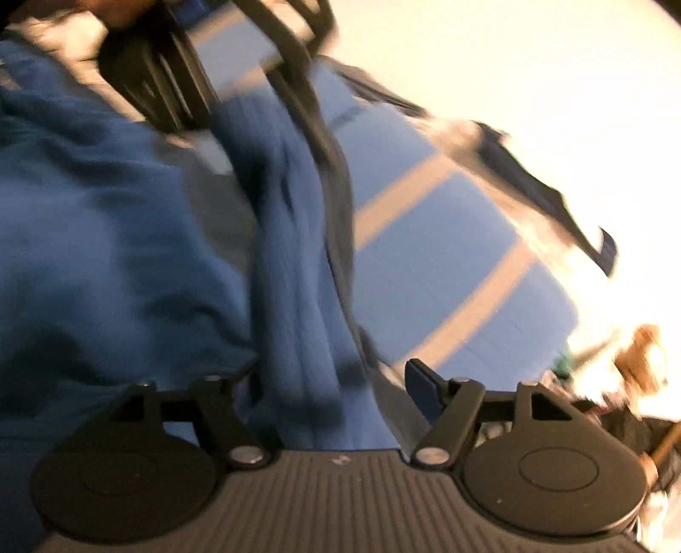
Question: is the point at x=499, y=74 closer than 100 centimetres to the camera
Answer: Yes.

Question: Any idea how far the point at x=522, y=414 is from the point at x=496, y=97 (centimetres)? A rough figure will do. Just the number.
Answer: 89

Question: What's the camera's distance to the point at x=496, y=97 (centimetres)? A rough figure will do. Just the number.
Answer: 66

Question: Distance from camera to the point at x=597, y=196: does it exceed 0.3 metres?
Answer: Yes.

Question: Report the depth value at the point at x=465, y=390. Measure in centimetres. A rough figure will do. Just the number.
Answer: 8

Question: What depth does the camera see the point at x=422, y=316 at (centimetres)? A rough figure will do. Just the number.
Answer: 44

